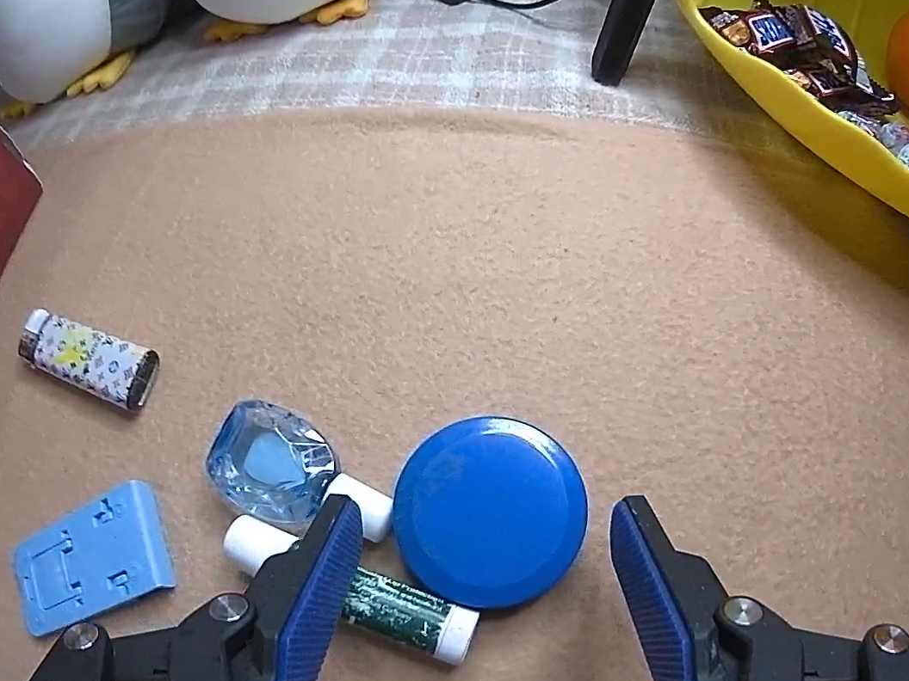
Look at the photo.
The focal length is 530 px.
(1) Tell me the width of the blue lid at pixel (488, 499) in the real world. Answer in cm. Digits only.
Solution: 4.9
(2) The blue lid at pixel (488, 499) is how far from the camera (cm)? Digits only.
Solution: 13.1
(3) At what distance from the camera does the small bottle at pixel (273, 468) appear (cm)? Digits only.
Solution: 13.9
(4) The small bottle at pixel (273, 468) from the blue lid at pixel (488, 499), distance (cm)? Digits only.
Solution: 6.1
